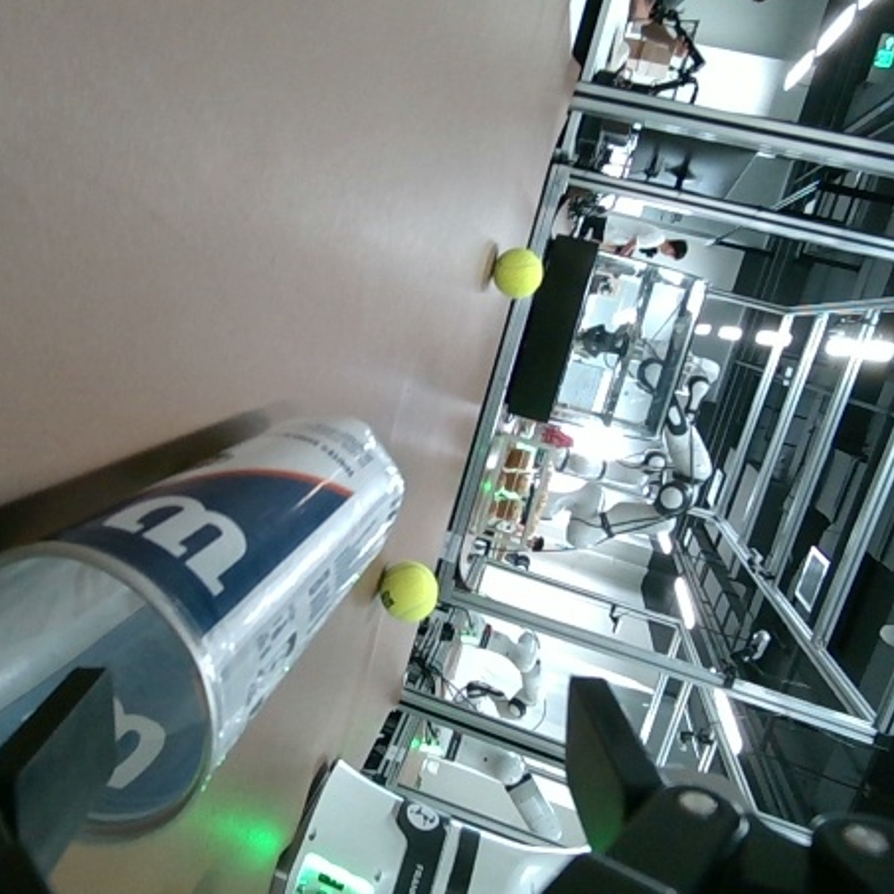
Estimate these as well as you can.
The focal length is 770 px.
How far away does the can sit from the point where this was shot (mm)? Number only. 203
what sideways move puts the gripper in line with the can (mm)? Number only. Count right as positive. -41
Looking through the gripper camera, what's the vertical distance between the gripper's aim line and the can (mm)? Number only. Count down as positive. -16
